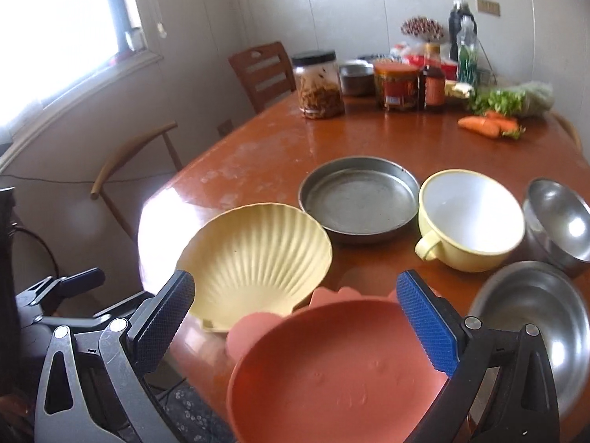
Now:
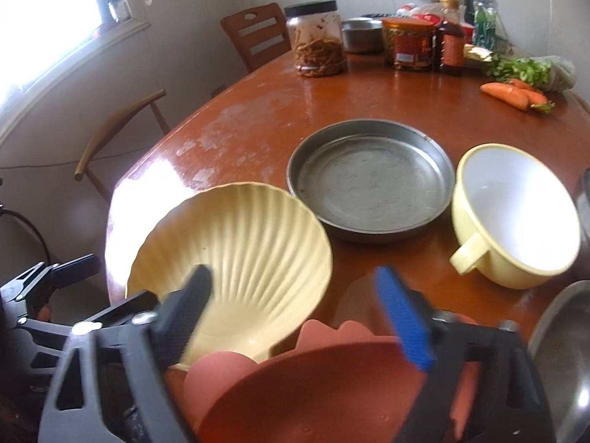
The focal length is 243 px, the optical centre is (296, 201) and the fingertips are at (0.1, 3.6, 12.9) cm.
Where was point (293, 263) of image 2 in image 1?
[305, 257]
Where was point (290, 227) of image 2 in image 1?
[302, 232]
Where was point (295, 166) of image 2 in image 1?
[303, 193]
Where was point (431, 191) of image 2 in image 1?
[405, 208]
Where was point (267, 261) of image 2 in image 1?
[285, 257]
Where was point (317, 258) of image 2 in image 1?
[321, 252]
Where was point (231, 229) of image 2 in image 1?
[257, 236]
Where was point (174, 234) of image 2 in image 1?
[212, 241]
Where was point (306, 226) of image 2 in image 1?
[313, 231]
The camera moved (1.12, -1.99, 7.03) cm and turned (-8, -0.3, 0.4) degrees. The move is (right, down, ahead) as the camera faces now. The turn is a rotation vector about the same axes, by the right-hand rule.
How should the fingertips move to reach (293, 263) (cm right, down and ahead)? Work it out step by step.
Match in image 1: (305, 257)
Lens distortion: small
Corrected for the turn = (305, 257) rotated by (8, 0.3, -0.4) degrees = (306, 222)
Disparity in y = 222 - 263 = -41 px
Pixels from centre = 222 - 201 = 21 px
Depth = (focal length * move down - pixels from centre * move ahead) / disparity = (243 * (-1.99) - 21 * 7.03) / (-41) = (-483.57 - 147.63) / (-41) = -631.2 / (-41) = 15.4 cm
Right of the camera = (x - centre x) * depth / focal length = (293 - 296) * 15.4 / 243 = -0.2 cm
Down from the camera = (y - centre y) * depth / focal length = (263 - 201) * 15.4 / 243 = 3.9 cm
Offset = (right, down, depth) - fingertips = (-0.2, 3.9, 15.4) - (0.1, 3.6, 12.9) = (-0.3, 0.3, 2.5) cm
Between the fingers? no
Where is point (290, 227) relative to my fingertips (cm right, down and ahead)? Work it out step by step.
Match in image 1: (302, 232)
Lens distortion: small
Corrected for the turn = (302, 232) rotated by (8, 0.3, -0.4) degrees = (303, 198)
Disparity in y = 198 - 227 = -29 px
Pixels from centre = 198 - 201 = -3 px
Depth = (focal length * move down - pixels from centre * move ahead) / disparity = (243 * (-1.99) - (-3) * 7.03) / (-29) = (-483.57 - (-21.09)) / (-29) = -462.48 / (-29) = 15.9 cm
Right of the camera = (x - centre x) * depth / focal length = (290 - 296) * 15.9 / 243 = -0.4 cm
Down from the camera = (y - centre y) * depth / focal length = (227 - 201) * 15.9 / 243 = 1.7 cm
Offset = (right, down, depth) - fingertips = (-0.4, 1.7, 15.9) - (0.1, 3.6, 12.9) = (-0.5, -1.9, 3.0) cm
Between the fingers? no
